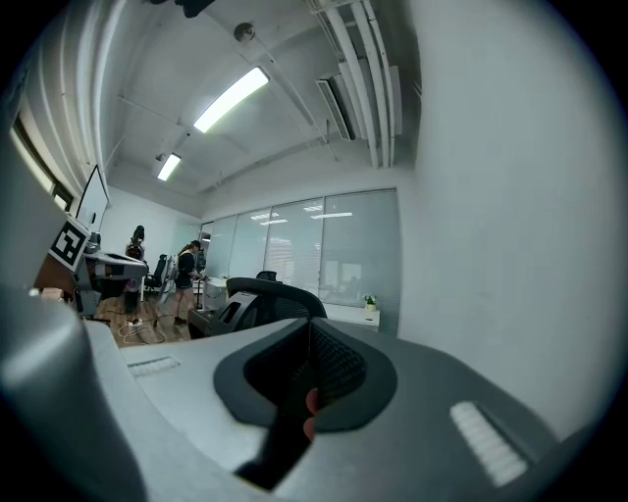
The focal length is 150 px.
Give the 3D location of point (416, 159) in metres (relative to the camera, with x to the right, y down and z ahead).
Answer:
(1.294, -1.090, 1.463)

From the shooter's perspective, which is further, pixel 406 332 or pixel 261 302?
pixel 406 332

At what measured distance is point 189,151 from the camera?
2228 mm

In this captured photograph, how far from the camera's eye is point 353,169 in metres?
2.09

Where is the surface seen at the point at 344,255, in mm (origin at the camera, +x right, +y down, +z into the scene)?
(432, 110, 1931)

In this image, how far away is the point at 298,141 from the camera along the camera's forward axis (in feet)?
7.33

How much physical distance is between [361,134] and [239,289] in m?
2.03

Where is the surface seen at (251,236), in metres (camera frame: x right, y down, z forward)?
(-1.191, -0.204, 2.808)

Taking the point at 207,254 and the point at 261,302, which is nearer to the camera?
the point at 261,302

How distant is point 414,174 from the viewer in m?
1.66

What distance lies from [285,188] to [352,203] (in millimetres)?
1327

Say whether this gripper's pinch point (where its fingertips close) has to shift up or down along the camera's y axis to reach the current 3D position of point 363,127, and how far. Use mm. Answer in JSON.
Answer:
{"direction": "up", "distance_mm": 1431}

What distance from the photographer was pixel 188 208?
3.71 metres

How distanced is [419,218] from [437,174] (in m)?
0.71

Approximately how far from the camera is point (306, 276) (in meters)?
2.12

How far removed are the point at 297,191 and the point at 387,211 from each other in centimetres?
149.3

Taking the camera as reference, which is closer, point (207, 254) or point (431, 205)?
point (431, 205)

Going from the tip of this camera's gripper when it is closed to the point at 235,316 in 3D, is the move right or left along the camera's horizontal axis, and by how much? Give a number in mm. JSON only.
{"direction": "left", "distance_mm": 130}

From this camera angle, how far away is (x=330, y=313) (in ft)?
4.72

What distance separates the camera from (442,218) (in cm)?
95.7

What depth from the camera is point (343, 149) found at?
7.339 ft

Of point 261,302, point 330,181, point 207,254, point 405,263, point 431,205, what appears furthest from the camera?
point 207,254

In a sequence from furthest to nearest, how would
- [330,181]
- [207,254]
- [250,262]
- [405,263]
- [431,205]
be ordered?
[207,254]
[250,262]
[330,181]
[405,263]
[431,205]

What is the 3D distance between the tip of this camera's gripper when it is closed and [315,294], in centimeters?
199.5

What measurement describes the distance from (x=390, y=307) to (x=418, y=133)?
198.2 centimetres

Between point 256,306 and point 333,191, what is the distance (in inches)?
85.08

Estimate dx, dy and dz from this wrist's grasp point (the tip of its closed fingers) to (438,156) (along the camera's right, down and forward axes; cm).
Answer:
(100.1, -77.0, 74.7)
